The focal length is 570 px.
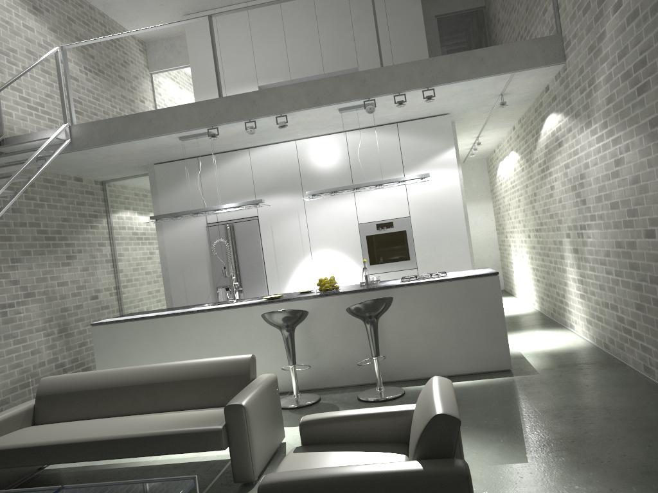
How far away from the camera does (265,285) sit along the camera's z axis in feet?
25.9

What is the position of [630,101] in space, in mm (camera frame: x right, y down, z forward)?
(2295, -1104, 4343)

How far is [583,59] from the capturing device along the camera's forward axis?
5.28 metres

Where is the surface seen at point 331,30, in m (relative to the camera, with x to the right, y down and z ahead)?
(0.04, -3.75, 9.87)

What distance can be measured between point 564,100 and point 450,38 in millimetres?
4870

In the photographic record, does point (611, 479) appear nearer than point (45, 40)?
Yes

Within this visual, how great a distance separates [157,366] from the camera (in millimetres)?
4441

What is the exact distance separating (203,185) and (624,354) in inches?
221

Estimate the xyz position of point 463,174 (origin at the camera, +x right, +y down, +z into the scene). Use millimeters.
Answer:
(3079, -1639, 13033)

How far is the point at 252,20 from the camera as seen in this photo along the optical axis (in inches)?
397

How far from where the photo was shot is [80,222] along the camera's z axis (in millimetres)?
8262

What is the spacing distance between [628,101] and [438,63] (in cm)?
218

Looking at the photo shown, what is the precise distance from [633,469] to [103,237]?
7813mm

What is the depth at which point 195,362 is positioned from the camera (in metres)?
4.39

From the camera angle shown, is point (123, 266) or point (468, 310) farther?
point (123, 266)

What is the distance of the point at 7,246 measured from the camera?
6746 millimetres

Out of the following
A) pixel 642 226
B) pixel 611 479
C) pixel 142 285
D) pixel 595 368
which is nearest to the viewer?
pixel 611 479

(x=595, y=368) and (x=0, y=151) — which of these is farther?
(x=0, y=151)

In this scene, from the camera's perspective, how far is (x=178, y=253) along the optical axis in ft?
26.7

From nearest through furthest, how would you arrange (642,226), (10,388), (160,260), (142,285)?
(642,226)
(10,388)
(160,260)
(142,285)

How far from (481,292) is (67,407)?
3815mm

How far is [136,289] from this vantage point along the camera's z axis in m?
8.93

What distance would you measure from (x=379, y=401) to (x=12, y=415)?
2.95 meters
